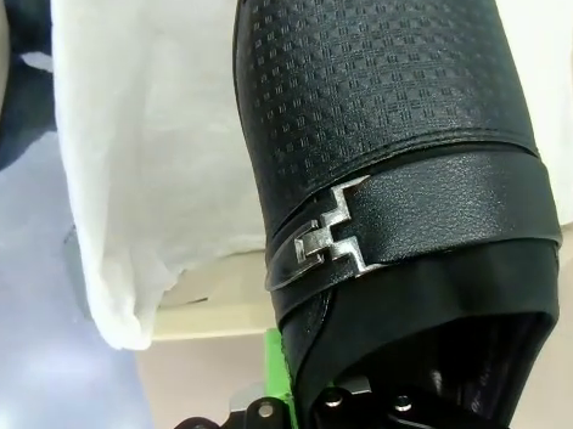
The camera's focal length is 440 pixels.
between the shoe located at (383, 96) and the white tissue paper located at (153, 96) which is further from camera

white tissue paper

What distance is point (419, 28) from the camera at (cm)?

10

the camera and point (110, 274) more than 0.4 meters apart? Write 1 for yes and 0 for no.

0

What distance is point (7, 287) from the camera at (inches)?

53

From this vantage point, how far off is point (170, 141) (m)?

0.34

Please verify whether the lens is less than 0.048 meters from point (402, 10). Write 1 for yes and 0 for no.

0

